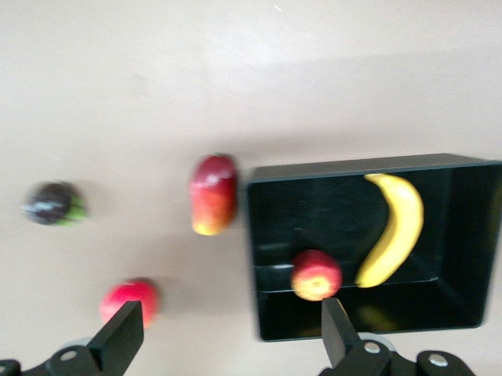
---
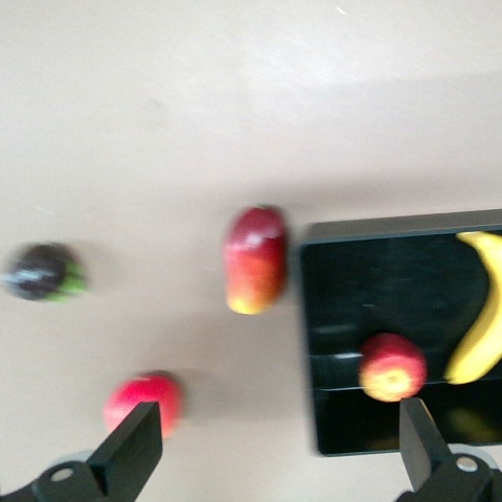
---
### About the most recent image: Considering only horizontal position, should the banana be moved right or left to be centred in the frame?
left

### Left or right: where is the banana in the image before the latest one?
right

